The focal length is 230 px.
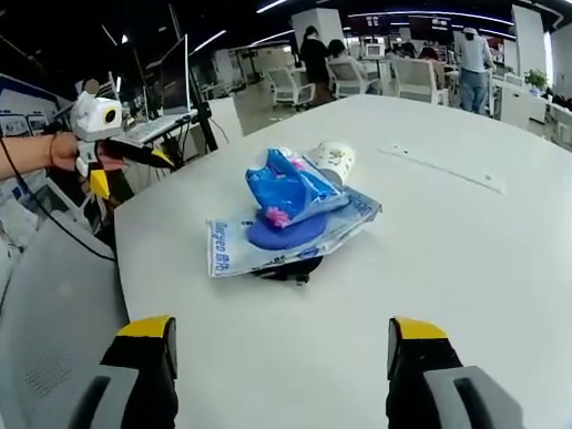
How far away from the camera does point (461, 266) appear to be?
0.710ft

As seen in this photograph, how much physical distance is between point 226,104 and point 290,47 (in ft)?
13.574

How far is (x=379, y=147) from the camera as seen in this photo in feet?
1.616

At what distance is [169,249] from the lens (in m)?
0.352

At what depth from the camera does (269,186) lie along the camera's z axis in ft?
1.053

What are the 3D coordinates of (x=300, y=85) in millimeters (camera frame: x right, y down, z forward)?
(230, -1843, 2999)

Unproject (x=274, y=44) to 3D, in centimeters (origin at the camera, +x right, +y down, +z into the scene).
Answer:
(-23.0, -404.4, 451.3)

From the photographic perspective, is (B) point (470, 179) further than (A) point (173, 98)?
No

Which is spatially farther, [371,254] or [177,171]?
[177,171]

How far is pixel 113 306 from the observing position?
0.272 meters

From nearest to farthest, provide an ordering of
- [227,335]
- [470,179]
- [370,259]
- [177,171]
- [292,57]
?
[227,335], [370,259], [470,179], [177,171], [292,57]

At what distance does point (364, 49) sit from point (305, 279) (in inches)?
149.73

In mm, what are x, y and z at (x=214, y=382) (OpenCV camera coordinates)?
(-67, 163, 175)

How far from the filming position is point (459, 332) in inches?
6.31

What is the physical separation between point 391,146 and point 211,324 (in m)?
0.502

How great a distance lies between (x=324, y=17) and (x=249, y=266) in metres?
6.330

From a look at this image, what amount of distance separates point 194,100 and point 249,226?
0.636 meters

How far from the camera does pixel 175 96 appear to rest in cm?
62.2

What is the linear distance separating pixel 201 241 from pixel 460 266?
370 millimetres

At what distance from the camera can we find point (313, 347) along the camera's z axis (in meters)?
0.193

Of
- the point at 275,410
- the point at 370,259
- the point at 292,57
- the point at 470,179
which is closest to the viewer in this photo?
the point at 275,410

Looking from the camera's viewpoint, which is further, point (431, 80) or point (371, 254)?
point (431, 80)

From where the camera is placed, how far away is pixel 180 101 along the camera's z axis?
0.600m
